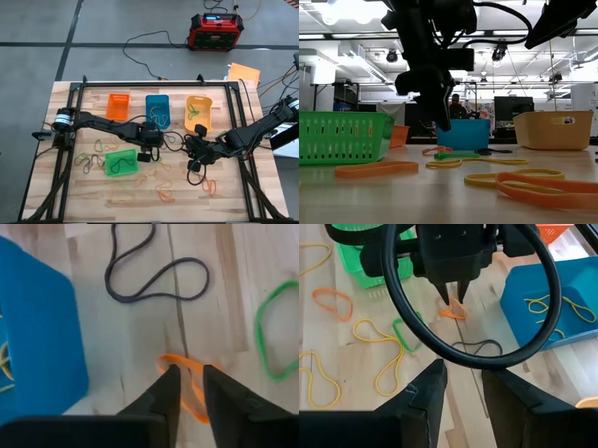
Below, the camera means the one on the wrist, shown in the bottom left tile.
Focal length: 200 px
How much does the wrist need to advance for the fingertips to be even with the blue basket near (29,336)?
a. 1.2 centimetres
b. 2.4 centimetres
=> a. 1.2 centimetres
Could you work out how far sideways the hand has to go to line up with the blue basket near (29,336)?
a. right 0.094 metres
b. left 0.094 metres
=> b. left 0.094 metres
